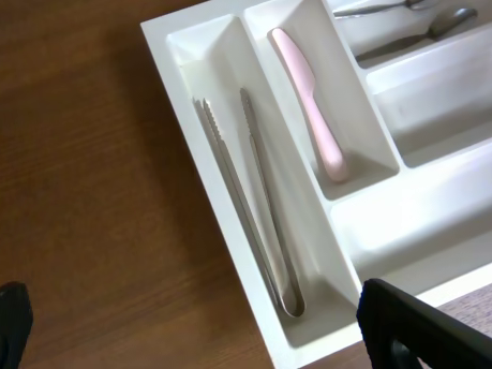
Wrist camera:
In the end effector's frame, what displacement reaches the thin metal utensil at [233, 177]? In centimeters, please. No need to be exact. right: 4, then down: 9, then forward: 25
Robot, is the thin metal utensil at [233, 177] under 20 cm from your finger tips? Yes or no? No.
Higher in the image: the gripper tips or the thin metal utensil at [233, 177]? The thin metal utensil at [233, 177].
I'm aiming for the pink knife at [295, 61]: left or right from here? right
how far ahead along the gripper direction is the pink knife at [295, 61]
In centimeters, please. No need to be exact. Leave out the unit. 32
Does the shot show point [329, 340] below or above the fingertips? Below.
